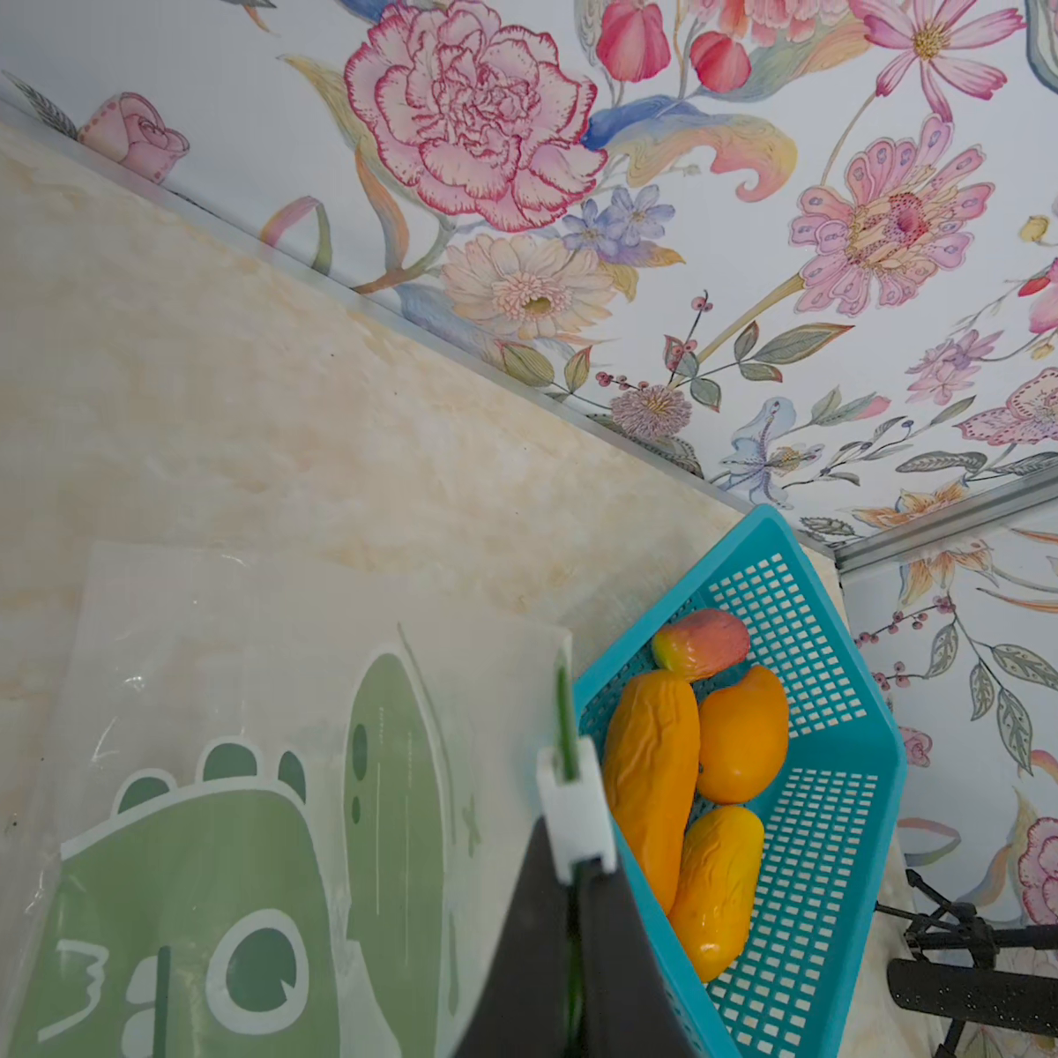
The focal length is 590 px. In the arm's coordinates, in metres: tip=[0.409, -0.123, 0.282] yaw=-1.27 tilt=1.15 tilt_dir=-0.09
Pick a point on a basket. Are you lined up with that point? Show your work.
Basket: pixel (778, 1001)
Where the gripper would land, going straight down: (192, 881)
Error right in the picture ≈ 0.347 m
Error up in the picture ≈ -0.063 m
Picture right, in the arm's axes = (cos(yaw), sin(yaw)) = (cos(-1.27), sin(-1.27)) = (0.296, -0.955)
Picture up, in the arm's axes = (-sin(yaw), cos(yaw)) = (0.955, 0.296)
Move = error right * picture right + error up * picture up = 0.347 * (0.296, -0.955) + (-0.063) * (0.955, 0.296) = (0.043, -0.350) m
Goal = tip + move = (0.409, -0.123) + (0.043, -0.350) = (0.452, -0.473) m
Length of the move = sqrt(0.043^2 + (-0.350)^2) = 0.353 m
Lined up (within 0.02 m)? 0.353 >= 0.02, so no
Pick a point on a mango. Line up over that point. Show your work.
Mango: pixel (701, 644)
Where the gripper would land, going straight down: (192, 881)
Error right in the picture ≈ 0.326 m
Error up in the picture ≈ 0.164 m
Picture right, in the arm's axes = (cos(yaw), sin(yaw)) = (cos(-1.27), sin(-1.27)) = (0.296, -0.955)
Picture up, in the arm's axes = (-sin(yaw), cos(yaw)) = (0.955, 0.296)
Move = error right * picture right + error up * picture up = 0.326 * (0.296, -0.955) + 0.164 * (0.955, 0.296) = (0.253, -0.263) m
Goal = tip + move = (0.409, -0.123) + (0.253, -0.263) = (0.662, -0.386) m
Length of the move = sqrt(0.253^2 + (-0.263)^2) = 0.365 m
Lined up before the move (within 0.02 m)? 0.365 >= 0.02, so no
